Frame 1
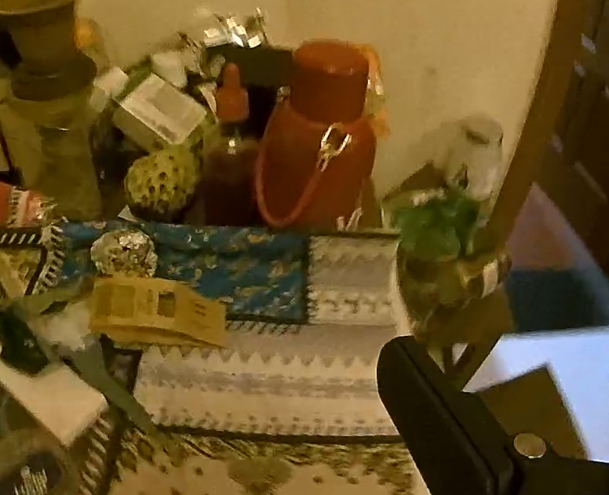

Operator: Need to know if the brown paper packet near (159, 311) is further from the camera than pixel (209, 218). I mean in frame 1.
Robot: No.
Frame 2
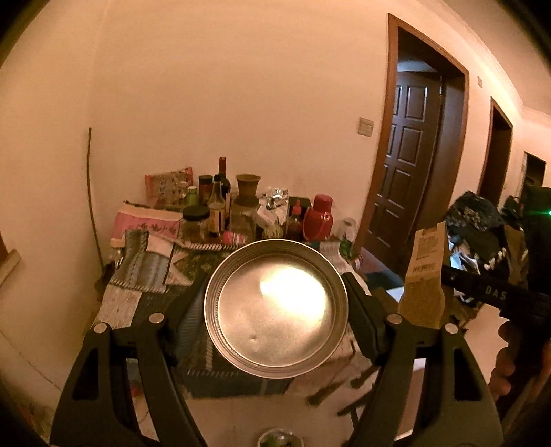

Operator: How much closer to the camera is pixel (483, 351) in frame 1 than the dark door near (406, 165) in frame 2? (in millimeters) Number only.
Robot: 721
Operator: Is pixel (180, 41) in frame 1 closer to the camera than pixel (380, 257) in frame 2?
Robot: Yes.
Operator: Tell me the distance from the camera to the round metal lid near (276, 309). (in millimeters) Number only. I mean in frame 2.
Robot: 104
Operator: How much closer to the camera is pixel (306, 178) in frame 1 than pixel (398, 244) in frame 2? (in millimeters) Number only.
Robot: 1315
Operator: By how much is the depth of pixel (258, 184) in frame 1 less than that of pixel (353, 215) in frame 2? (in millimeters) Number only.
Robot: 677
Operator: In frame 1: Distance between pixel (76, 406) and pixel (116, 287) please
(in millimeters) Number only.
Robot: 103
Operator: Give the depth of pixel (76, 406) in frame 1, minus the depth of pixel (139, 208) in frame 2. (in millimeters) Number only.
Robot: -319
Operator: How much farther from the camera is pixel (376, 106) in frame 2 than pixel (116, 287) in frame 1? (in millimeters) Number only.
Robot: 540
